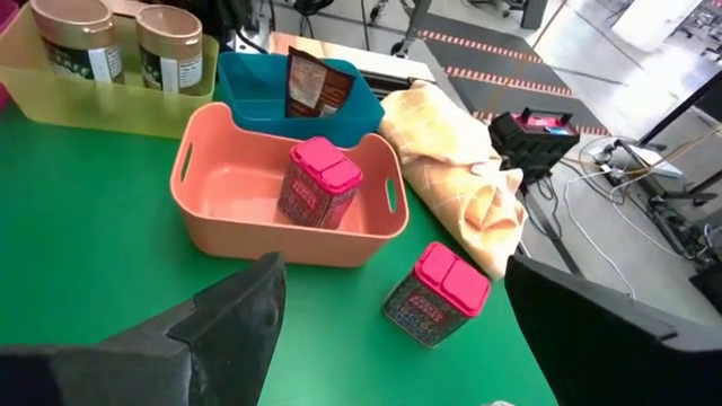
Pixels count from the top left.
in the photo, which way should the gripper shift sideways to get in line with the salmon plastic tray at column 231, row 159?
left
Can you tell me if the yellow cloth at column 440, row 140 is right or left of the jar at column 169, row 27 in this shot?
right
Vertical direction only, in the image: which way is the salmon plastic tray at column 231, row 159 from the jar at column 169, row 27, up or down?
down
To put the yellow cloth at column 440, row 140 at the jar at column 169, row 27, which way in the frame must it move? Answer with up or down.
up
